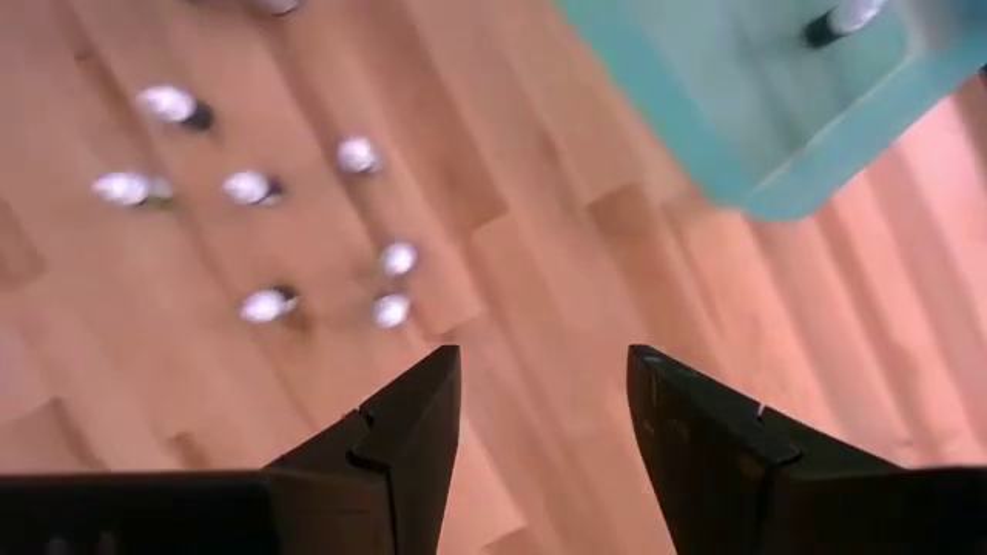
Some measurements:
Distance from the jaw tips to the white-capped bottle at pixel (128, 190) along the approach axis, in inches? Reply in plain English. Projected onto the approach axis, the distance from the fingertips to the white-capped bottle at pixel (128, 190) comes to 6.8 inches.
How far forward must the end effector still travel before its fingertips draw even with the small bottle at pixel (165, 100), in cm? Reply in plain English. The small bottle at pixel (165, 100) lies ahead of the gripper tips, along the gripper axis, by 18.5 centimeters.
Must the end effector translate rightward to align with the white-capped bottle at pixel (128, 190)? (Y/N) N.
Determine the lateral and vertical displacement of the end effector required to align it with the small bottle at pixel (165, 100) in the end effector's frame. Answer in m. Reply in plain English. To center the small bottle at pixel (165, 100) on the tool axis, the gripper moves 0.188 meters left and 0.052 meters up.
